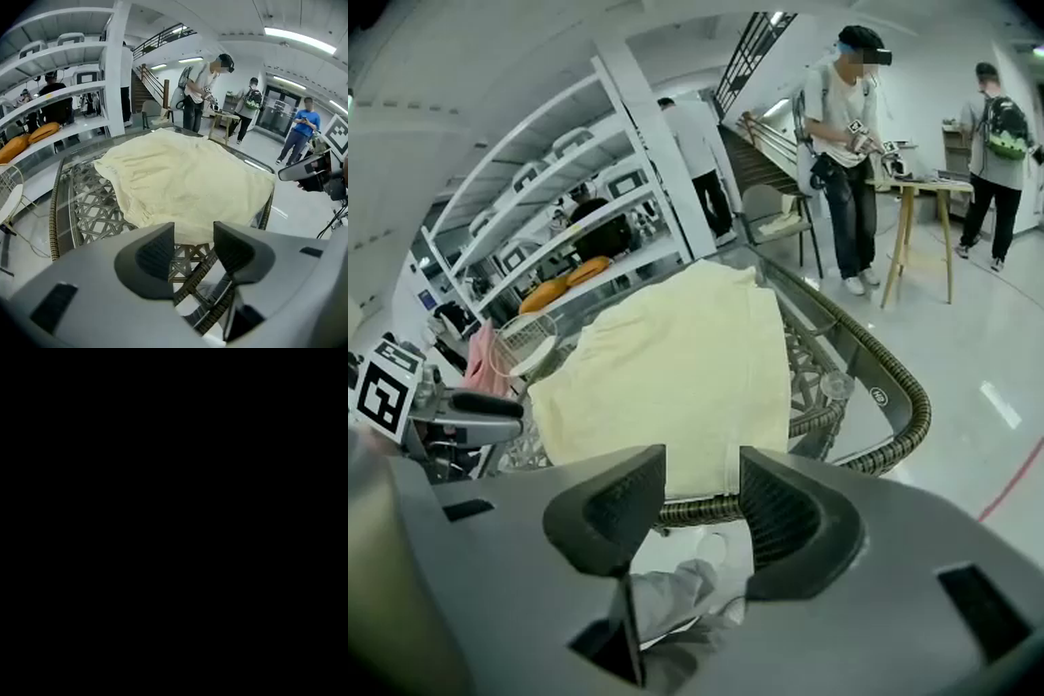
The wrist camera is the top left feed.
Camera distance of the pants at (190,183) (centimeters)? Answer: The camera is 21.9 centimeters from the pants at (190,183).
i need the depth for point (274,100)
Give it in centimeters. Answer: Point (274,100) sits about 271.9 centimeters away.
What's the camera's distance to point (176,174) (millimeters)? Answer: Looks like 241 millimeters.
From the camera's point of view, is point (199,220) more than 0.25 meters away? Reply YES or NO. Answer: NO
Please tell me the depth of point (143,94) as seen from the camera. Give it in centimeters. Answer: The depth is 381.3 centimeters.
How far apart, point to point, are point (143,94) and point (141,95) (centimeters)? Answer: Estimated: 16.4 centimeters.
